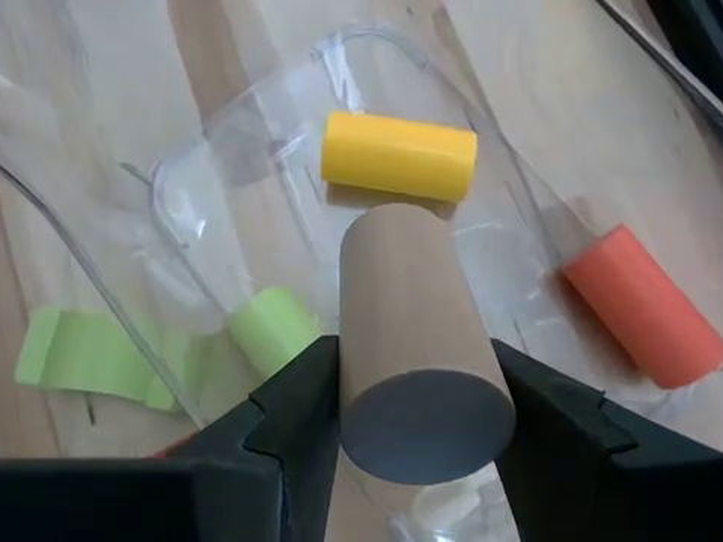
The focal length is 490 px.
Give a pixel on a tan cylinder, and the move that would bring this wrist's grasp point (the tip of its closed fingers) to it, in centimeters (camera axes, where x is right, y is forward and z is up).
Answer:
(407, 307), offset (-0.3, -1.7, 1.2)

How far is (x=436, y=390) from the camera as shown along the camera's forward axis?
7.9 cm

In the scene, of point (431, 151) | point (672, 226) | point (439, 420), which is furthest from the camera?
point (672, 226)

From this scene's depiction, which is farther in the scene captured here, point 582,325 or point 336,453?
point 582,325

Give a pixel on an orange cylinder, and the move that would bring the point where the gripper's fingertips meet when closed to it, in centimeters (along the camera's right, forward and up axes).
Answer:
(643, 306), offset (9.4, 7.0, 0.6)

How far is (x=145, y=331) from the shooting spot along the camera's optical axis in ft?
0.69

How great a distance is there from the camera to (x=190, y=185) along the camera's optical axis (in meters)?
0.23

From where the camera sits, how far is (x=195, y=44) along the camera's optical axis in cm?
24.1

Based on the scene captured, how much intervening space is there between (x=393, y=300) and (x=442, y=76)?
17.7 cm

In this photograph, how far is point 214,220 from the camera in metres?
0.22

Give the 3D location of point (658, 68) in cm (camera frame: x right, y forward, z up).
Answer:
(14.7, 23.6, 10.0)

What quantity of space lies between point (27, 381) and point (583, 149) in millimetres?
253

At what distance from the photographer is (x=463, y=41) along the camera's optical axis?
0.24 meters

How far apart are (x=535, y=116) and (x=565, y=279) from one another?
0.08m

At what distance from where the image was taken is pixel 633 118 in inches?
9.10

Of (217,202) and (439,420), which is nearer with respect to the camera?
(439,420)

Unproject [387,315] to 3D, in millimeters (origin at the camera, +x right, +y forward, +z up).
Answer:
(5, 92, -8)

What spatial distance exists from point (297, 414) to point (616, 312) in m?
0.16

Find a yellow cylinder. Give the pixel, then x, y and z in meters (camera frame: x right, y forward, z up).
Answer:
[399, 155], at (0.015, 0.192, 0.046)

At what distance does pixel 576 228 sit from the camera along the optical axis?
8.66 inches
